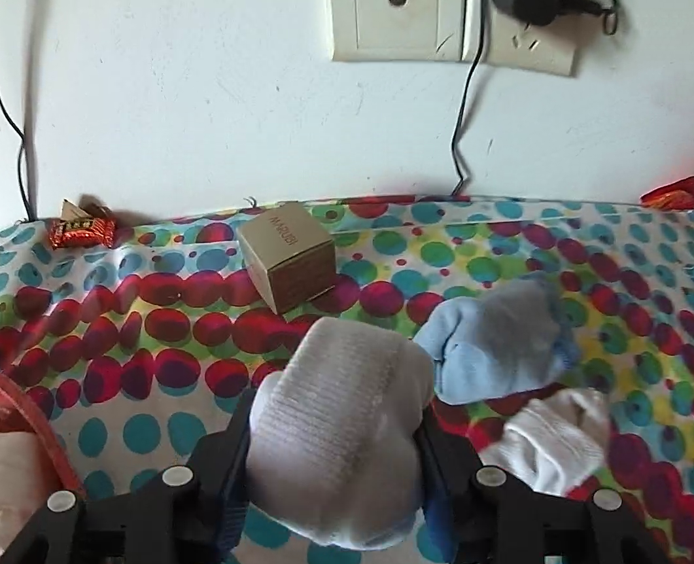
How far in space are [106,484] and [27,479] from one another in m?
0.048

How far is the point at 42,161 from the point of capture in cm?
26.2

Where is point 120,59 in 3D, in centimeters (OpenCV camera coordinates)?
(-15.5, -15.5, 21.4)

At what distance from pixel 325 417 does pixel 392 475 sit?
0.020m

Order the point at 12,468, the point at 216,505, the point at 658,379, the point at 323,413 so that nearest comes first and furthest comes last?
the point at 216,505 → the point at 323,413 → the point at 12,468 → the point at 658,379

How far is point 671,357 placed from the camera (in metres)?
0.210

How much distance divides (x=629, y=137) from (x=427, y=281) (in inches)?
9.25

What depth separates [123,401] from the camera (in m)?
0.205

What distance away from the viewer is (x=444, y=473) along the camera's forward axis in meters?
0.074

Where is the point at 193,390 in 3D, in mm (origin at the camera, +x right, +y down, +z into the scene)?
(-85, 60, 206)

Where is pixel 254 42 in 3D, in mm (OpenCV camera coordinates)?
(-58, -155, 222)

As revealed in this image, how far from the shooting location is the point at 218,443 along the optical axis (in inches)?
3.28

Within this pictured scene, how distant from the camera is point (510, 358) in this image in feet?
0.602

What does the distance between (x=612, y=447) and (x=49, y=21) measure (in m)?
0.453

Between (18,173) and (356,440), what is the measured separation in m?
0.363

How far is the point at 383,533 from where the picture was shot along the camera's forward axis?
3.02 inches

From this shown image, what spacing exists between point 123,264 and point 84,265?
0.045 m

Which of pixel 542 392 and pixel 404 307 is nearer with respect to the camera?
pixel 542 392

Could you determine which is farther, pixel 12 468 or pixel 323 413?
pixel 12 468

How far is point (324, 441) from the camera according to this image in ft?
0.274

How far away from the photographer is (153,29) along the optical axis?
0.666ft

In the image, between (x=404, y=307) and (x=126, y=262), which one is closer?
(x=404, y=307)

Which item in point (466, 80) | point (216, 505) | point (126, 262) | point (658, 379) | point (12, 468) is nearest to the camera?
point (216, 505)
